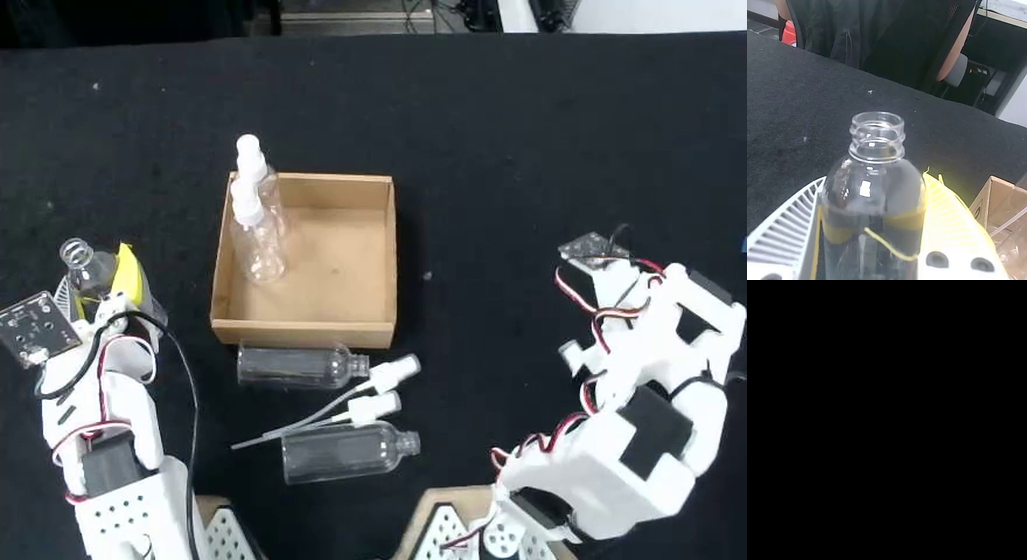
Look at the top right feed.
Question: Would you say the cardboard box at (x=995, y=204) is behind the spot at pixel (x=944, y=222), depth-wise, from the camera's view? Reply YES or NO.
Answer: YES

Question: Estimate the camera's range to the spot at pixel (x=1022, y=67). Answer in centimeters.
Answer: 173.3 cm

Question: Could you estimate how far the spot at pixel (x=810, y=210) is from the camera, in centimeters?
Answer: 10.0 cm

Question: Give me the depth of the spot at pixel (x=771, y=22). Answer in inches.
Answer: 89.8 in

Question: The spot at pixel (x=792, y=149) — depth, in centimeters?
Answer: 27.9 cm

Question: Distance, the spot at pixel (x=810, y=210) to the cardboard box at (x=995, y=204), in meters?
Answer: 0.188 m

